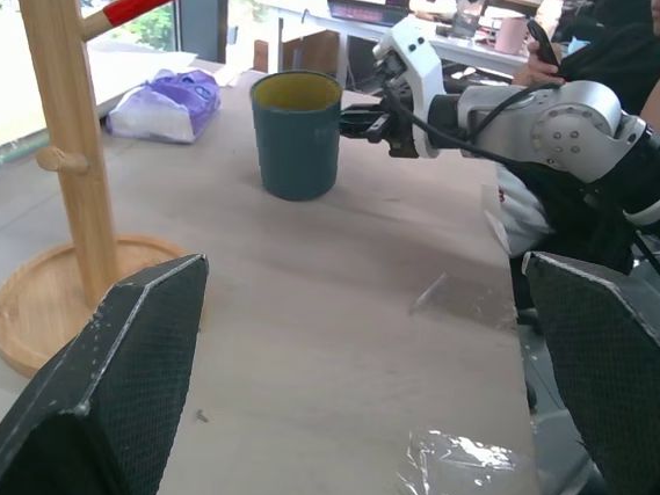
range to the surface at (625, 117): 12.3 inches
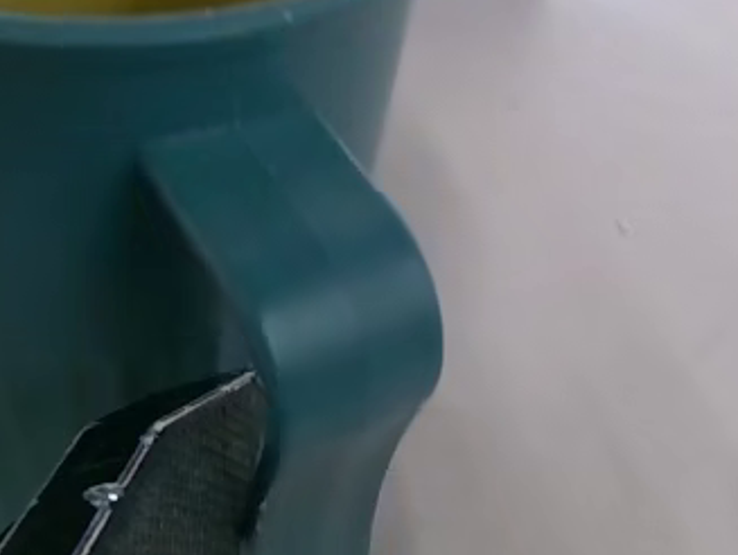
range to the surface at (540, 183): 8.1 inches
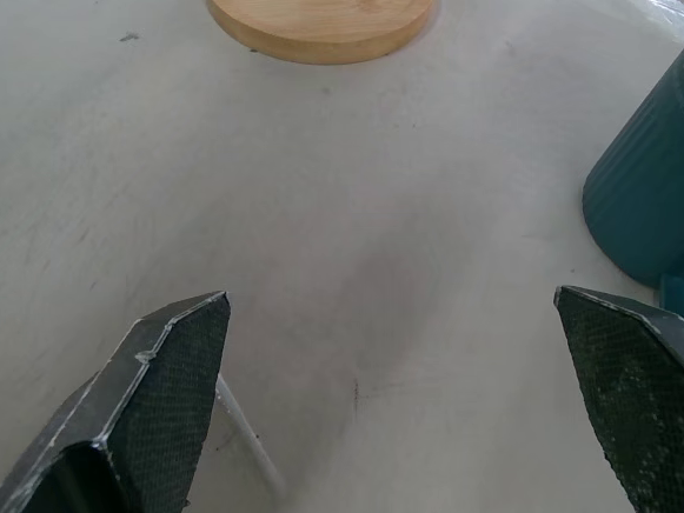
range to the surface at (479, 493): 5.1 inches
